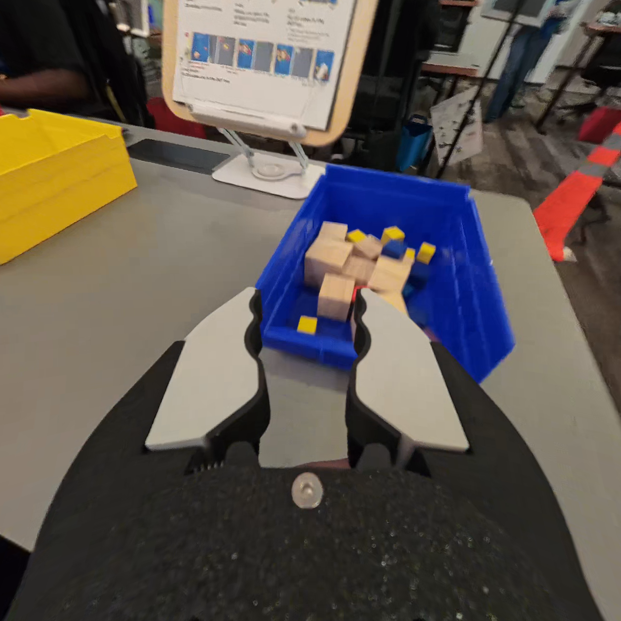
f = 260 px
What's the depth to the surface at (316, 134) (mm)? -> 422 millimeters
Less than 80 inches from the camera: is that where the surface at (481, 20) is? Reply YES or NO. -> NO
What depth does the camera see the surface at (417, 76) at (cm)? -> 143.0 centimeters
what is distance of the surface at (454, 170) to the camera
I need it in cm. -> 228.3 centimeters
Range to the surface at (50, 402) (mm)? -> 255 millimeters
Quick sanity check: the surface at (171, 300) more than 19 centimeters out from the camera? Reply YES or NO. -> YES
